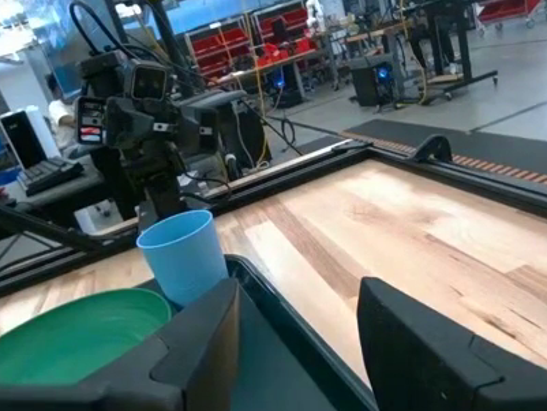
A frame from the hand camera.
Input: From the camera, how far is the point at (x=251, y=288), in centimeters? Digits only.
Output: 48.6
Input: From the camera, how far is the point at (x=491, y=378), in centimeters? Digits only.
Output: 6.0
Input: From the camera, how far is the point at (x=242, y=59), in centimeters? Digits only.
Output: 485.4
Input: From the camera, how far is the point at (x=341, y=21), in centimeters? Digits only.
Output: 507.4
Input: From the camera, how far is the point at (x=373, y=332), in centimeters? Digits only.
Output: 9.2
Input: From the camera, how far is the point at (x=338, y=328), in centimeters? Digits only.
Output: 39.0
